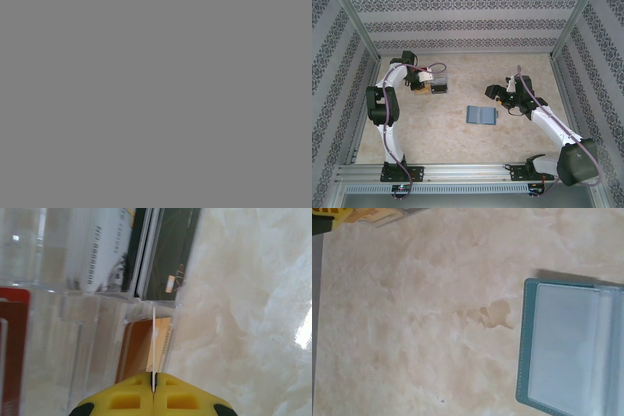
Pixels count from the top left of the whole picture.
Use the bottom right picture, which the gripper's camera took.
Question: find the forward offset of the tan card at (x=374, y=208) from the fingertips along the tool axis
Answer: 372 mm

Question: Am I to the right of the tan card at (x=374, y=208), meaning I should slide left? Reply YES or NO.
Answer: YES

